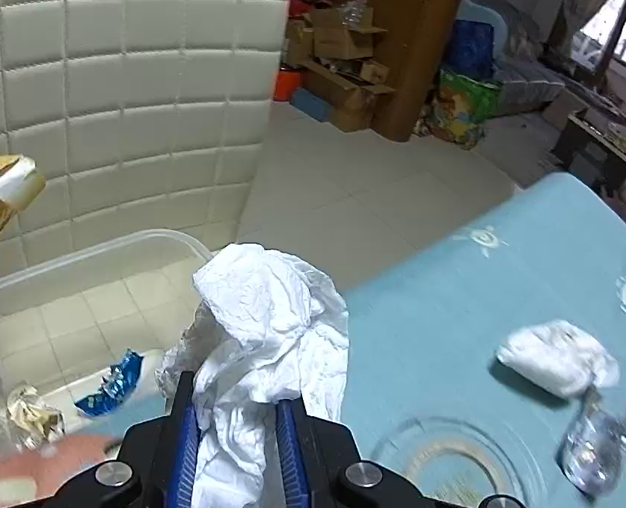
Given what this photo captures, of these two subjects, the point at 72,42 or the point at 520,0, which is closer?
the point at 72,42

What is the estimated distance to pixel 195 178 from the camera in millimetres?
560

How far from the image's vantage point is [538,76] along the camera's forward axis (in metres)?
3.551

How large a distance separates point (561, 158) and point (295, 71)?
197.7cm

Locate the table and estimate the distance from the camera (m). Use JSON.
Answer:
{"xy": [463, 286], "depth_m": 0.282}

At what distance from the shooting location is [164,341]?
1.775ft

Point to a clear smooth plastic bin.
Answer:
(89, 279)

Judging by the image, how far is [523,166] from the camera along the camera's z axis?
2653 mm

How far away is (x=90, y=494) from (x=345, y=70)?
7.405 ft

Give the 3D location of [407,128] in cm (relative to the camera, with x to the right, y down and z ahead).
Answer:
(49.3, -63.6, 227.3)

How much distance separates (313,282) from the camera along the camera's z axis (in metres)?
0.122

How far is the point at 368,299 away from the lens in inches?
9.86

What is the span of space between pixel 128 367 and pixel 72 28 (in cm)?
35.4

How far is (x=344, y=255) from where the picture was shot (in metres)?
1.493

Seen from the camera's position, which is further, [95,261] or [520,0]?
[520,0]

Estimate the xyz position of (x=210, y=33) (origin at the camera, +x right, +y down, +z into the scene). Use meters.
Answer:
(-0.101, -0.238, 0.446)

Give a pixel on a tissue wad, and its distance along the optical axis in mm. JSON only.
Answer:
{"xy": [276, 338], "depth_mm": 104}

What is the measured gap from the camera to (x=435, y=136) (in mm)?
2495

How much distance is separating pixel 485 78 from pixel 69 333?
2.596 metres

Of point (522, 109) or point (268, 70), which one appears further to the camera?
point (522, 109)
